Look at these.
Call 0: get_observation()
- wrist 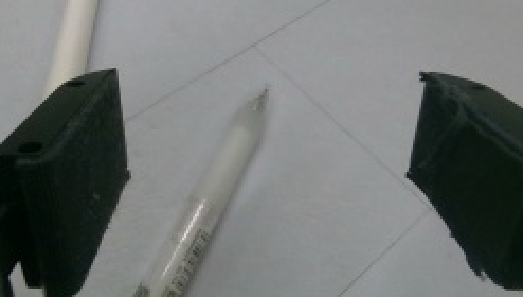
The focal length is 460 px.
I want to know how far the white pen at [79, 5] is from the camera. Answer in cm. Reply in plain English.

Approximately 18.3 centimetres.

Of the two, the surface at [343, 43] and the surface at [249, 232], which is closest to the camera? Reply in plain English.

the surface at [249, 232]

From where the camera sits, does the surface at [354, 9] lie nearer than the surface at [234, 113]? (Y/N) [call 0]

N.

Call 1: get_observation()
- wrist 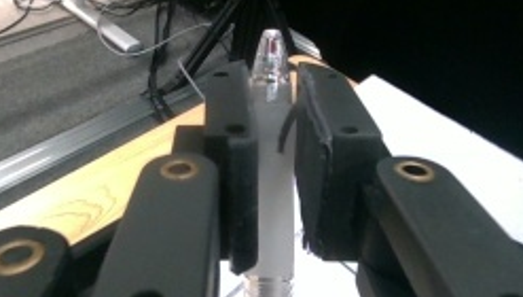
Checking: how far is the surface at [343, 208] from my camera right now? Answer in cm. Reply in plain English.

I'd estimate 8.8 centimetres.

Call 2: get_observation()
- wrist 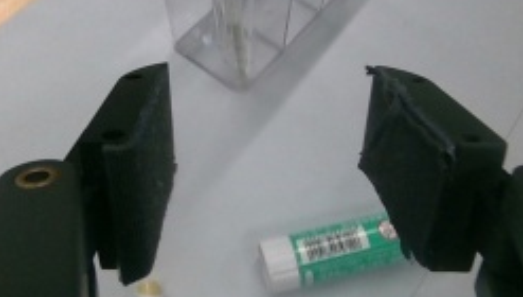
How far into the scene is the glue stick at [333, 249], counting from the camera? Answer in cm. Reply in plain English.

Estimated at 21.3 centimetres.

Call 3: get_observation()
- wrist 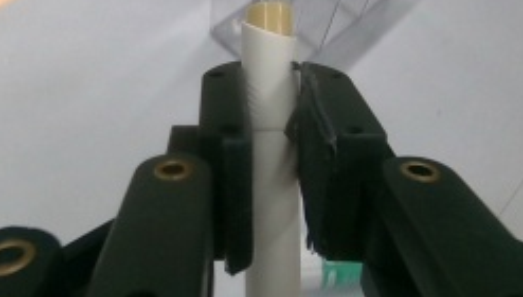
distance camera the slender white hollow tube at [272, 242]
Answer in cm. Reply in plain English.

9.5 centimetres from the camera.

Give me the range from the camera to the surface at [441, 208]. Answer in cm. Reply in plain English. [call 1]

Around 7.1 centimetres.

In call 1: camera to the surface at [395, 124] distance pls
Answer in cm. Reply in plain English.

Maybe 48.5 centimetres.

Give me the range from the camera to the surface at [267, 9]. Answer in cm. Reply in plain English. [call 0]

Around 20.1 centimetres.

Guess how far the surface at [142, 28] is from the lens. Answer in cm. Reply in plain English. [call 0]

Roughly 19.0 centimetres from the viewpoint.

